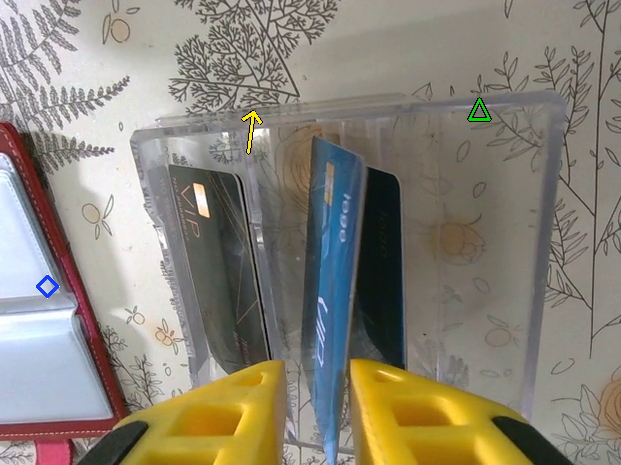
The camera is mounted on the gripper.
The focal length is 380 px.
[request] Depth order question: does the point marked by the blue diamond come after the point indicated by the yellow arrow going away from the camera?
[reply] Yes
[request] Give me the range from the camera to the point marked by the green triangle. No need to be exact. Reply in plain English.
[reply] It's roughly 0.13 metres from the lens.
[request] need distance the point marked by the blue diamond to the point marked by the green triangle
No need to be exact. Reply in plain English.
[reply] Close to 0.19 metres.
